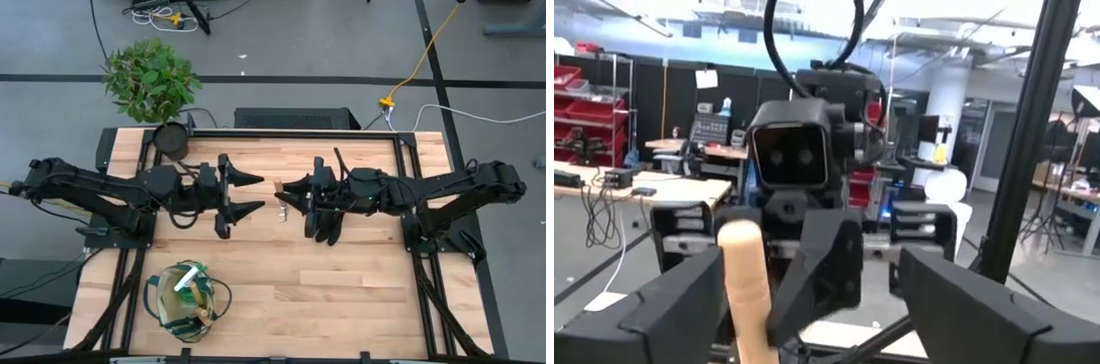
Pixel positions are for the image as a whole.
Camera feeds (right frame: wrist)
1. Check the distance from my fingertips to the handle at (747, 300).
I'd put it at 42 mm.
